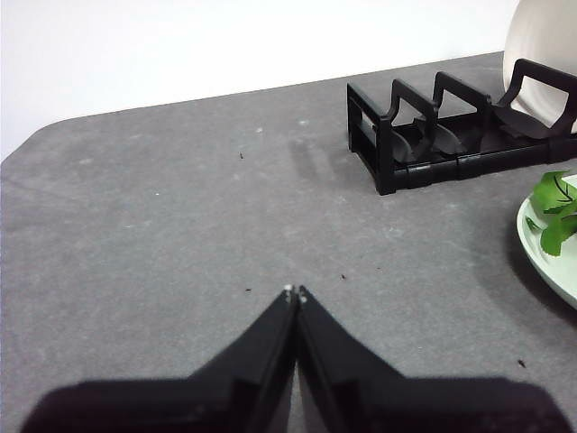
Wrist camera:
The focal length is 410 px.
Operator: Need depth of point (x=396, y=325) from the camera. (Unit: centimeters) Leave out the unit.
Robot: 26.7
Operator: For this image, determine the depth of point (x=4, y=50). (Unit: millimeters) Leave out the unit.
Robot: 640
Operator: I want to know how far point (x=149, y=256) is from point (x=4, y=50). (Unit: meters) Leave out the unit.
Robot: 0.525
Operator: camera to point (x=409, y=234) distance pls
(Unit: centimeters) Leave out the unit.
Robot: 34.3
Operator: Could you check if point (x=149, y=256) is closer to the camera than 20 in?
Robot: yes
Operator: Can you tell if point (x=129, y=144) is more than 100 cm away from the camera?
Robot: no
